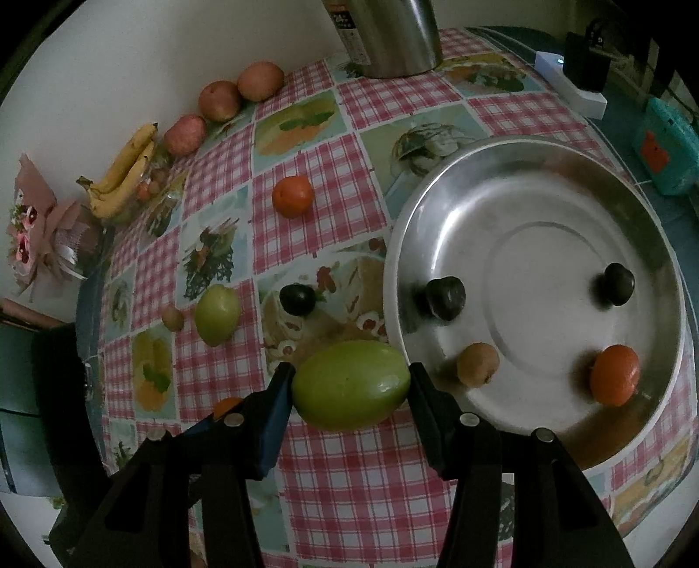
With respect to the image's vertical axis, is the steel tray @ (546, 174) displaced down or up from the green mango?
up
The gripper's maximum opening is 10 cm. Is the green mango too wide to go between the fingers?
no
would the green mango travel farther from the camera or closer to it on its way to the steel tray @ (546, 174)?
farther
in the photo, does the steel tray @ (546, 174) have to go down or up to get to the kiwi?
down
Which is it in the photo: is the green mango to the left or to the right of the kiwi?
left
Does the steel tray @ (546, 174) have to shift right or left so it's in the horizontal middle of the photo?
left
